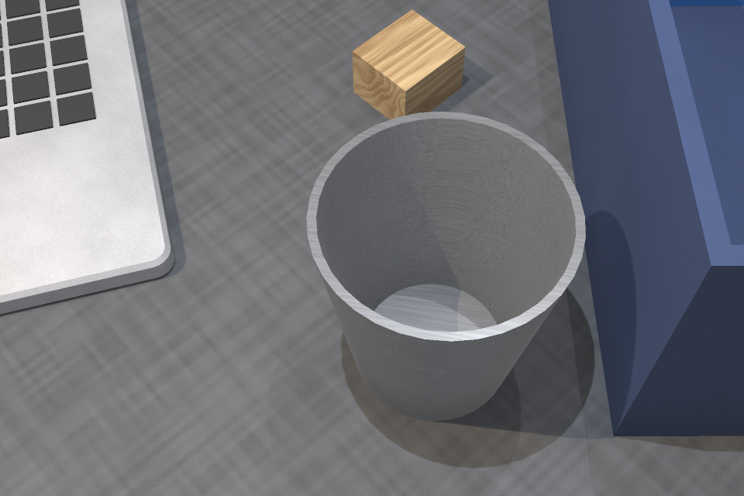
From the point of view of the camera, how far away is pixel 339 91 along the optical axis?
43.4 centimetres

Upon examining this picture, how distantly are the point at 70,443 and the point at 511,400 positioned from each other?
16.6cm

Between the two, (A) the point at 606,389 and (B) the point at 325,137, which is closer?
(A) the point at 606,389

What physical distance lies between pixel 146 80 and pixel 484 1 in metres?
0.174

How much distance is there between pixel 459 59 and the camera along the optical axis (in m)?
0.415

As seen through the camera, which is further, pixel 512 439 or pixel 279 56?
pixel 279 56

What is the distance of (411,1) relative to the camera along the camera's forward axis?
18.40 inches

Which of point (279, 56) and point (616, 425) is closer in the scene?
point (616, 425)

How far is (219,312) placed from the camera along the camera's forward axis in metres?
0.370

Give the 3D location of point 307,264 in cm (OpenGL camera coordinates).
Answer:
(-2.7, -0.7, -38.2)

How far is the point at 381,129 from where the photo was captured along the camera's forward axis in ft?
0.995

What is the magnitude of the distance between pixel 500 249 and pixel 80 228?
0.172 meters

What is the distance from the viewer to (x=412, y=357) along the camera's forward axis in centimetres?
27.9

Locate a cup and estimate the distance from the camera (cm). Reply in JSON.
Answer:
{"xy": [442, 254], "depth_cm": 35.7}

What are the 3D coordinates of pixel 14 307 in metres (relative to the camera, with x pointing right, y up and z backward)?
(-0.143, -0.024, -0.367)

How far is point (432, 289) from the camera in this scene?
0.370 m

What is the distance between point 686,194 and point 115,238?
227 mm

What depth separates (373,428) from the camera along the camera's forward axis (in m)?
0.342
